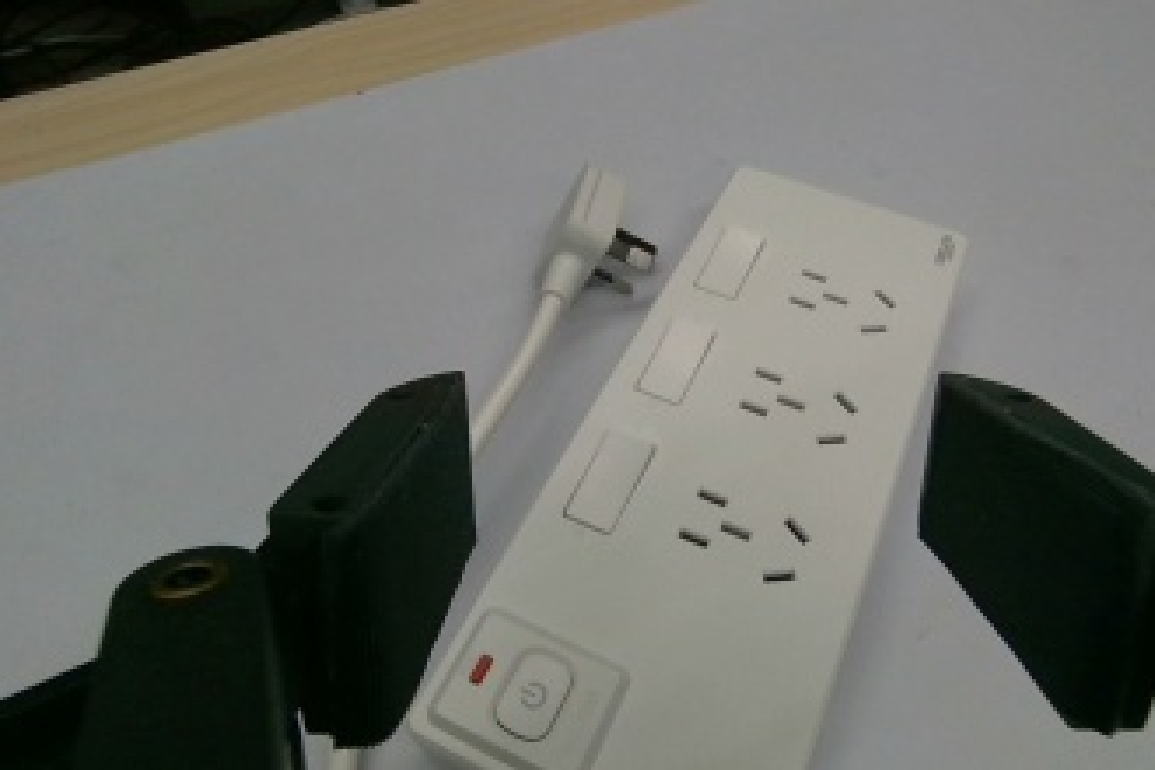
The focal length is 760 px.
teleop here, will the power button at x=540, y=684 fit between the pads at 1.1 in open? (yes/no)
yes
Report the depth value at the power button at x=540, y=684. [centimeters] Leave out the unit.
17.2
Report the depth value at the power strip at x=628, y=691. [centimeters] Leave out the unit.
17.4
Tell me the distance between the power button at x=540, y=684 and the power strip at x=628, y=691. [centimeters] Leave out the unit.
2.0
